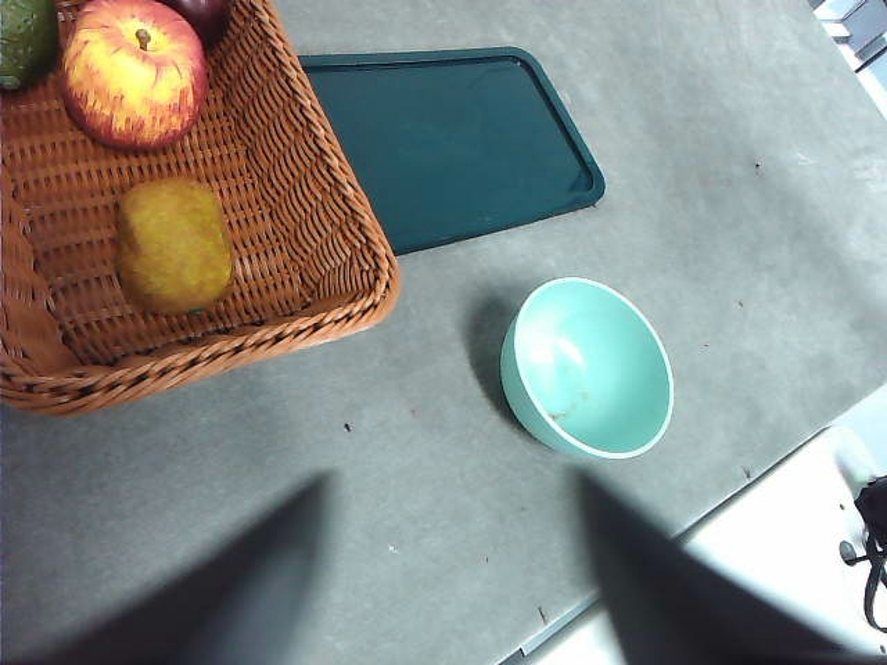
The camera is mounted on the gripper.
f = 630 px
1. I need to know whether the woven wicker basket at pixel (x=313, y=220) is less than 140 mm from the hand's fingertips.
No.
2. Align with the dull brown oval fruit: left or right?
Left.
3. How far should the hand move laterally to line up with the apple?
Left 156 mm.
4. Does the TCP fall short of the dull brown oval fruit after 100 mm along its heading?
Yes.
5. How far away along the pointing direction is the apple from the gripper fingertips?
Approximately 228 mm.
